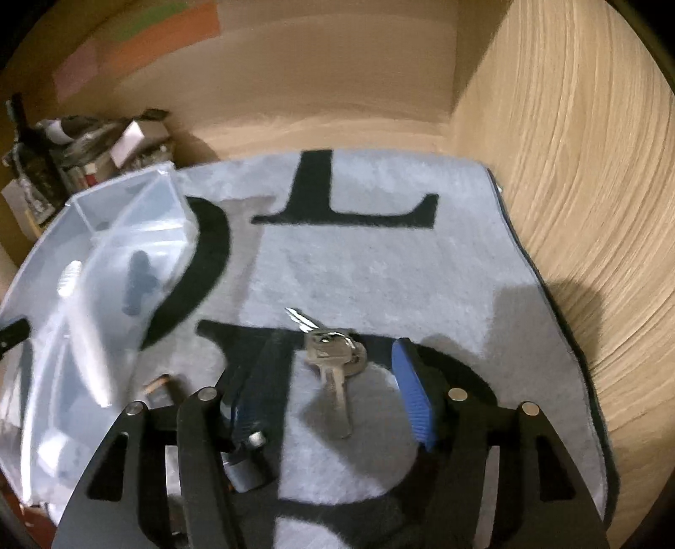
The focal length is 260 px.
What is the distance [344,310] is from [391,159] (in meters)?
0.195

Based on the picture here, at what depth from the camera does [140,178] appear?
17.1cm

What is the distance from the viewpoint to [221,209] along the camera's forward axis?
0.805 ft

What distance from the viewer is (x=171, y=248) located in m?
0.210

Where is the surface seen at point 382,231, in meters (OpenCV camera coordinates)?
(0.044, -0.041, 0.211)

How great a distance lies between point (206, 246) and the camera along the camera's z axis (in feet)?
0.690

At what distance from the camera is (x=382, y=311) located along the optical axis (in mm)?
161

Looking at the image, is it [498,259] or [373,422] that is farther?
[498,259]

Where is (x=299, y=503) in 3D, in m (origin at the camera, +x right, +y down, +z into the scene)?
(-0.015, 0.106, 0.090)

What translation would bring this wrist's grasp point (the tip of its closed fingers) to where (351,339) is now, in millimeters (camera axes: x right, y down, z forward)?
(11, -2, 18)

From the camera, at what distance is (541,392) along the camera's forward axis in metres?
0.107

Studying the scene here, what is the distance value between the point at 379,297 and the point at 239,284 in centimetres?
10.0

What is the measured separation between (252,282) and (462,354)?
149 mm

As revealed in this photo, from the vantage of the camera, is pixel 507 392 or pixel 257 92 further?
pixel 257 92

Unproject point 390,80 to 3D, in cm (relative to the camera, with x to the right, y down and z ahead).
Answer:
(8.0, -26.8, 26.7)

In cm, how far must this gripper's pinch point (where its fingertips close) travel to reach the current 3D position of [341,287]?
5.6

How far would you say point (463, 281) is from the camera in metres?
0.172

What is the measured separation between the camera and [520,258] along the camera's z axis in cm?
17.8

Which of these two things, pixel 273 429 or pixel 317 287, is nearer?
pixel 273 429

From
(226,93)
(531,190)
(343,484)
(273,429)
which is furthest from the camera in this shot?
(226,93)

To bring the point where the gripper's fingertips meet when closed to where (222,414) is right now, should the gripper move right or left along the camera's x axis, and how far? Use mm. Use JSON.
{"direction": "left", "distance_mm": 34}

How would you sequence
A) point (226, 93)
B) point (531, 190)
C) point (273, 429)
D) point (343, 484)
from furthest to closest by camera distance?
point (226, 93)
point (531, 190)
point (273, 429)
point (343, 484)

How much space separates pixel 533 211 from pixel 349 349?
0.189m

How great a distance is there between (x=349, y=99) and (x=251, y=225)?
231 mm

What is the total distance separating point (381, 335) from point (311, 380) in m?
0.049

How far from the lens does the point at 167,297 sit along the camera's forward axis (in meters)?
0.176

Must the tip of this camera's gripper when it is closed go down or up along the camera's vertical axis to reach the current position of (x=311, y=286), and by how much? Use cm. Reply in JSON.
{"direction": "up", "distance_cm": 3.2}
